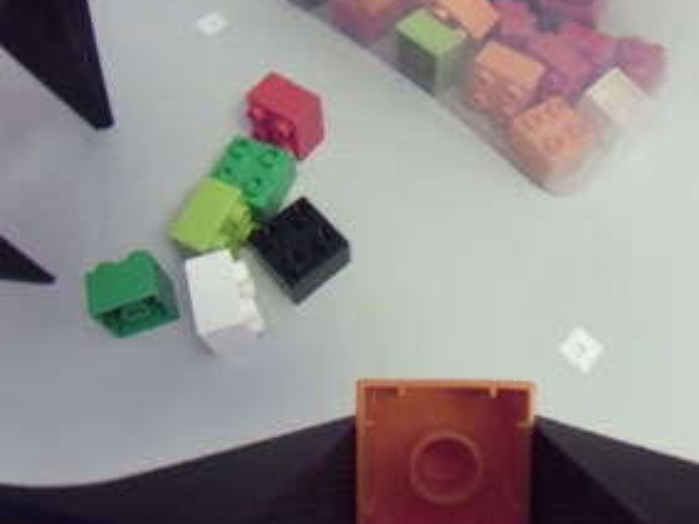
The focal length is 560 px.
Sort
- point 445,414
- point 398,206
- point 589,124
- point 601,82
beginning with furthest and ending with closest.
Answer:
point 398,206, point 589,124, point 601,82, point 445,414

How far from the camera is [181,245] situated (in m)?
0.230

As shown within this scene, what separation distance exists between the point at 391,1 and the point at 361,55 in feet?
0.194

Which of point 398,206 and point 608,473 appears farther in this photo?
point 398,206

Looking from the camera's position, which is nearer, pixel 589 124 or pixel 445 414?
pixel 445 414

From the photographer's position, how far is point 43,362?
236 mm

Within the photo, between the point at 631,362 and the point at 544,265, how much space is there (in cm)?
6.0

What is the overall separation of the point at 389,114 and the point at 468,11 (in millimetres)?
85

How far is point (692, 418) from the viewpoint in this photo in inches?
8.36

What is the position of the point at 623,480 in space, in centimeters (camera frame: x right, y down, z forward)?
(3.0, 2.5, 5.5)

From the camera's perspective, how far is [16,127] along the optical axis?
29.8 cm

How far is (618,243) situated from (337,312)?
14.0 centimetres

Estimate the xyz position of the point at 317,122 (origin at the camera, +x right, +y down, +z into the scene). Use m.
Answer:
(-0.017, -0.066, 0.264)

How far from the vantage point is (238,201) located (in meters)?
0.232

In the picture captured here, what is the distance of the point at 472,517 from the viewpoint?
0.089 meters

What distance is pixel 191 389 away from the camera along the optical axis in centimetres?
23.0

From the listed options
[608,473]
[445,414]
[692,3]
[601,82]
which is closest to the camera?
[608,473]

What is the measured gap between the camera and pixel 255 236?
0.779ft

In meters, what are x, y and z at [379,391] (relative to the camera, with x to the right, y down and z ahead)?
(0.005, 0.022, 0.096)

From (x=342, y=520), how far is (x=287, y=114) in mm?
200

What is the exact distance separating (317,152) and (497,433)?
8.21 inches

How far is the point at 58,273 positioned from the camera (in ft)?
0.837
